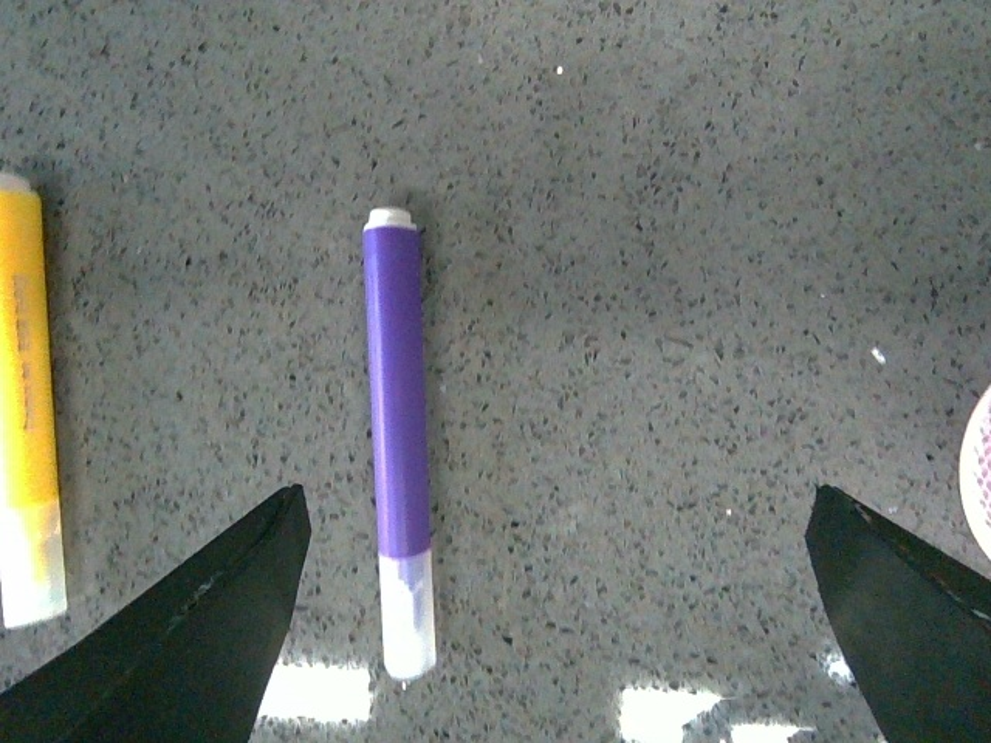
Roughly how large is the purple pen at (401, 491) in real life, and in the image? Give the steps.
Physical size ≈ 13.6 cm
Endpoints: (389, 207), (410, 678)
Size in pixels = √((410 - 389)² + (678 - 207)²) = 471 px
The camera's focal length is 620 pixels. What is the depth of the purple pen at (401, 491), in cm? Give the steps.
Depth = focal length · physical size / size in pixels = 620 · 13.6 / 471 = 17.9 cm
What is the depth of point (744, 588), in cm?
17.9
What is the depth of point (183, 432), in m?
0.187
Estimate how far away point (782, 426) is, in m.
0.178
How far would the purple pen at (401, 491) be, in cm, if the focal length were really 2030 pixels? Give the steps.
Depth = focal length · physical size / size in pixels = 2030 · 13.6 / 471 = 58.6 cm
